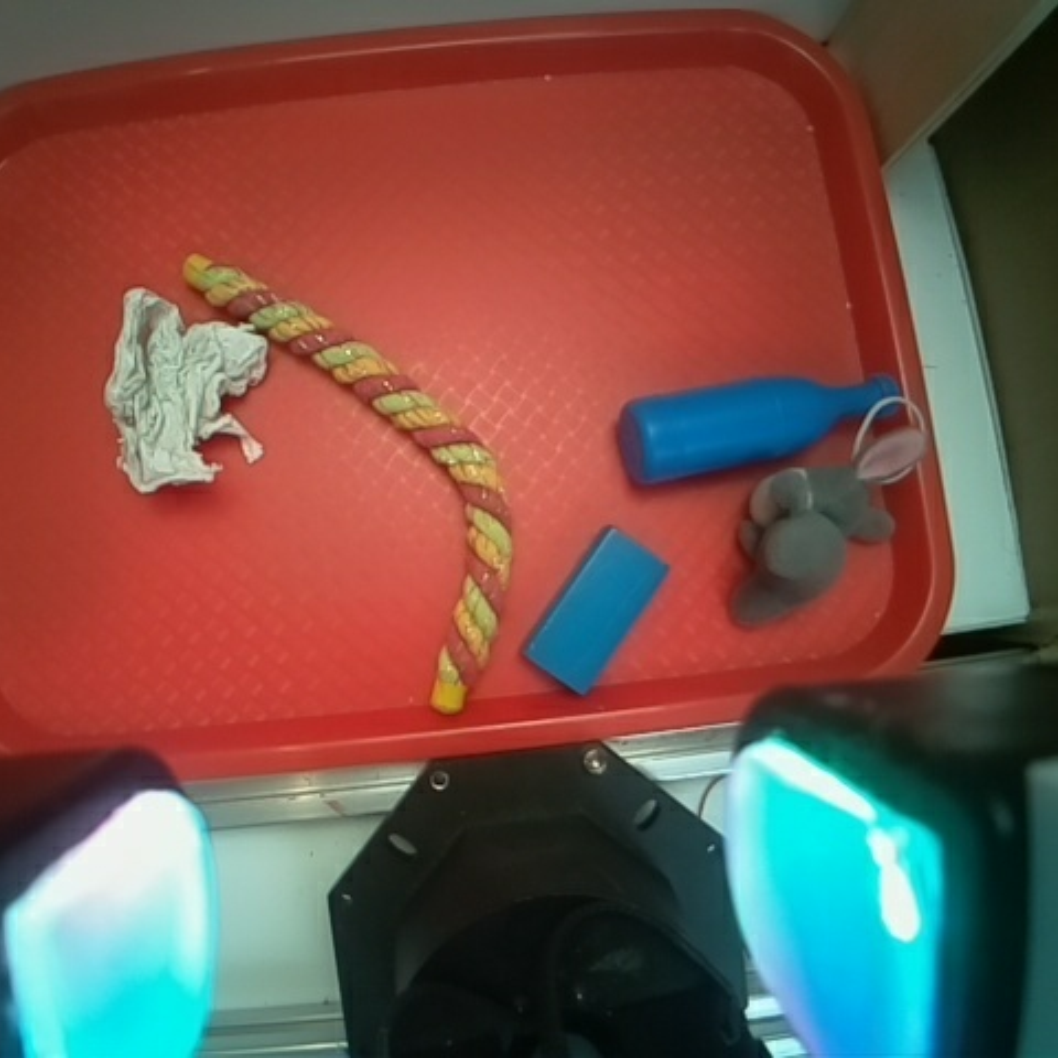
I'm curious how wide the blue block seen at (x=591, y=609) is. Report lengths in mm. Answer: Approximately 32 mm.
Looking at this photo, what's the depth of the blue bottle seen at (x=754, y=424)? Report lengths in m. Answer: Approximately 0.275 m.
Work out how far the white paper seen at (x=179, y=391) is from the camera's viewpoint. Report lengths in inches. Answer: Approximately 10.8 in.
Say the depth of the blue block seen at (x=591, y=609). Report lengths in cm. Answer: Approximately 28.1 cm.
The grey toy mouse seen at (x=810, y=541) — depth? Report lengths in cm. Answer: Approximately 26.7 cm.
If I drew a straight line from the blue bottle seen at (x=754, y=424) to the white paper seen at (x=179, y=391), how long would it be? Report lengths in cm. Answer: Approximately 22.0 cm.
